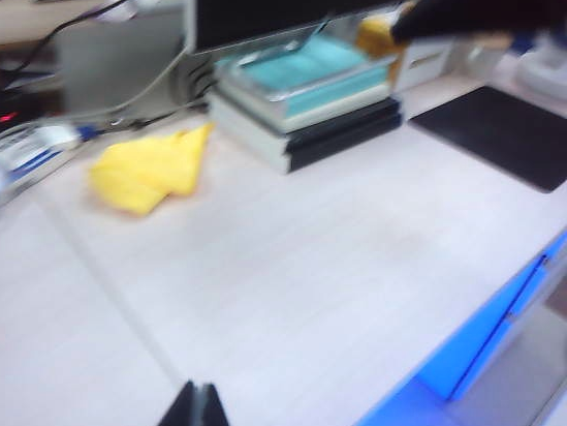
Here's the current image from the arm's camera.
The actual length of the yellow cloth located at (x=136, y=173) is close to 6 inches.
